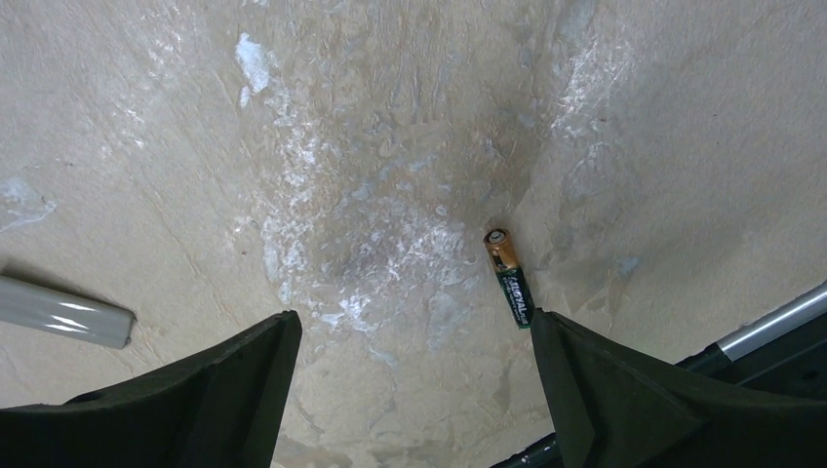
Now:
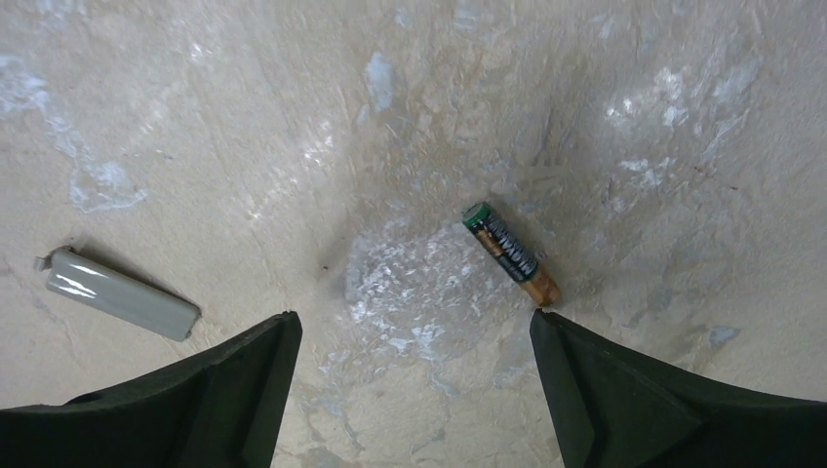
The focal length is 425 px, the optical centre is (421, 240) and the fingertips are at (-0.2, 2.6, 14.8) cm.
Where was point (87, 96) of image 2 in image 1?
out of view
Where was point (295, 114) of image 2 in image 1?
[180, 105]
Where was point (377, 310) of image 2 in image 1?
[301, 288]
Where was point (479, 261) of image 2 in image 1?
[385, 225]
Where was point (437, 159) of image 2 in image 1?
[323, 130]
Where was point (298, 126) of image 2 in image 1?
[186, 116]
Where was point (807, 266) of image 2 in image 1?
[686, 186]
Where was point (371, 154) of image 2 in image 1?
[260, 134]
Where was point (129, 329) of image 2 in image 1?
[69, 344]
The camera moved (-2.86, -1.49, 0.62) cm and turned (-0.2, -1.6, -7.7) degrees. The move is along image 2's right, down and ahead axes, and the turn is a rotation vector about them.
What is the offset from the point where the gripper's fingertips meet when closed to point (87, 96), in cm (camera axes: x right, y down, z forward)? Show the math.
Match in image 1: out of view, so can't triangulate
Estimated depth ~ 13.7 cm
Right of the camera = (x - centre x) * depth / focal length = (87 - 421) * 13.7 / 425 = -10.8 cm
Down from the camera = (y - centre y) * depth / focal length = (96 - 240) * 13.7 / 425 = -4.6 cm
Offset = (right, down, depth) - fingertips = (-10.8, -4.6, 13.7) - (-0.2, 2.6, 14.8) = (-10.6, -7.2, -1.1) cm
Between the fingers? no
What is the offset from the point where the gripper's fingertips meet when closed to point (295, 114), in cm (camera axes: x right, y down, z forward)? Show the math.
Match in image 1: (180, 105)
Lens distortion: small
Corrected for the turn = (180, 105) rotated by (0.2, 1.6, 7.7) degrees = (215, 75)
Disparity in x = 215 - 295 = -80 px
Pixels from centre = 215 - 421 = -206 px
Depth = (focal length * move right - pixels from centre * move ahead) / disparity = (425 * (-2.86) - (-206) * 0.62) / (-80) = (-1215.5 - (-127.72)) / (-80) = -1087.78 / (-80) = 13.6 cm
Right of the camera = (x - centre x) * depth / focal length = (295 - 421) * 13.6 / 425 = -4.0 cm
Down from the camera = (y - centre y) * depth / focal length = (114 - 240) * 13.6 / 425 = -4.0 cm
Offset = (right, down, depth) - fingertips = (-4.0, -4.0, 13.6) - (-0.2, 2.6, 14.8) = (-3.8, -6.6, -1.2) cm
Between the fingers? no
